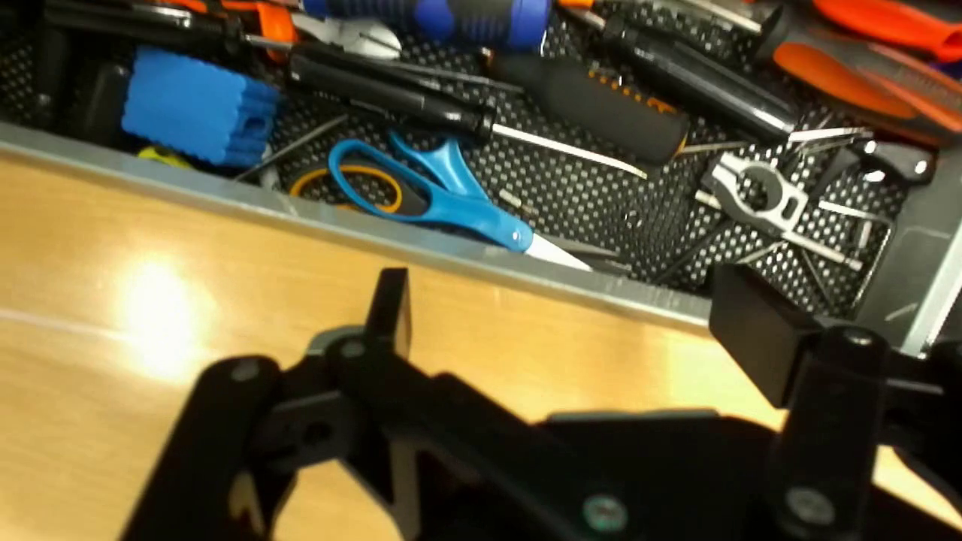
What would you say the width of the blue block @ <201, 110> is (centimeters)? 4.5
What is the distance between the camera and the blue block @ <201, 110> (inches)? 10.8
